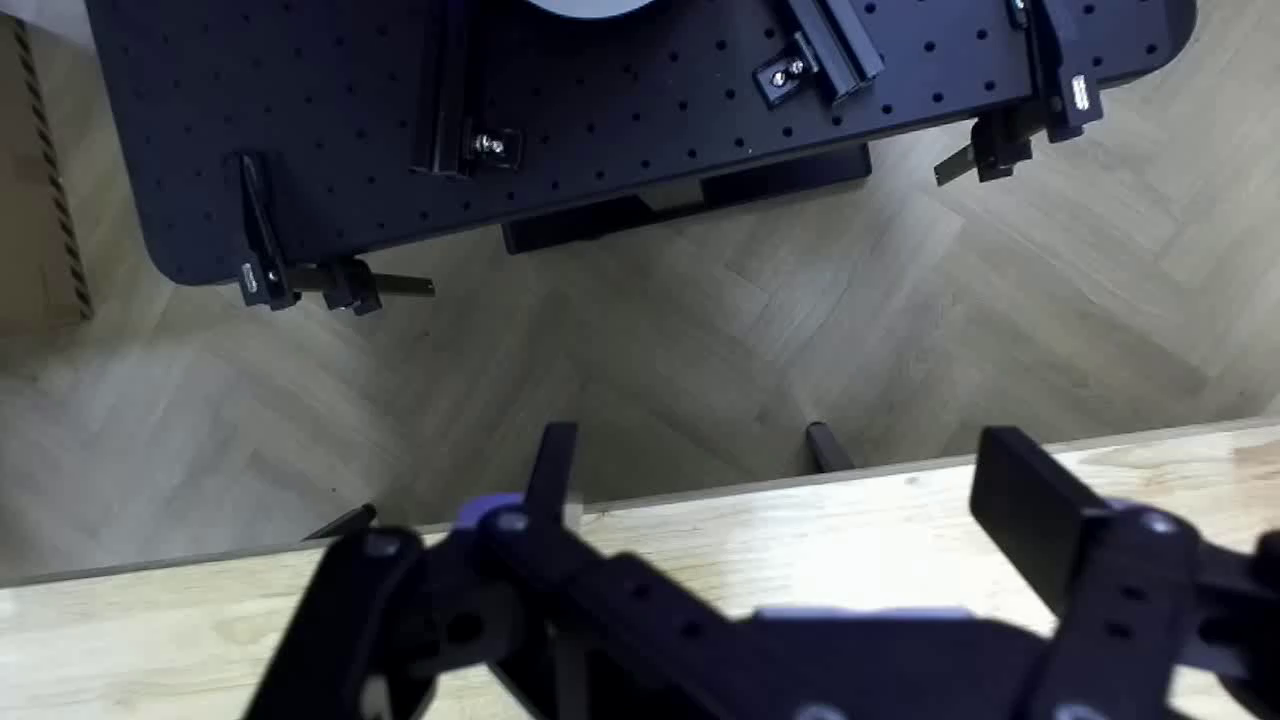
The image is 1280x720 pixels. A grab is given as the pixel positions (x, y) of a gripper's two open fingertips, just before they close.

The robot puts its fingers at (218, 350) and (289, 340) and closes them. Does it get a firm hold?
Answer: No

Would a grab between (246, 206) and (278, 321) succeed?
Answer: No

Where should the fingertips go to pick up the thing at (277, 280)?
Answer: [[216, 252], [304, 239]]

